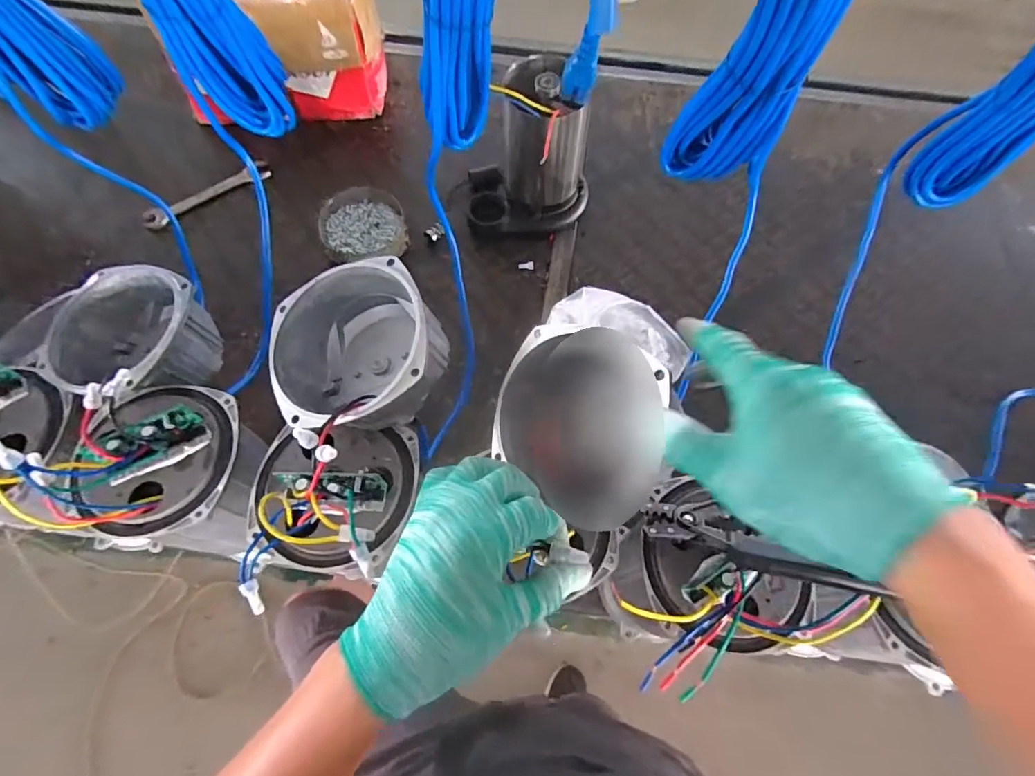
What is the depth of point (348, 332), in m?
0.37
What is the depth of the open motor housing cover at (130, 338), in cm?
47.7
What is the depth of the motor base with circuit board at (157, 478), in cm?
40.1
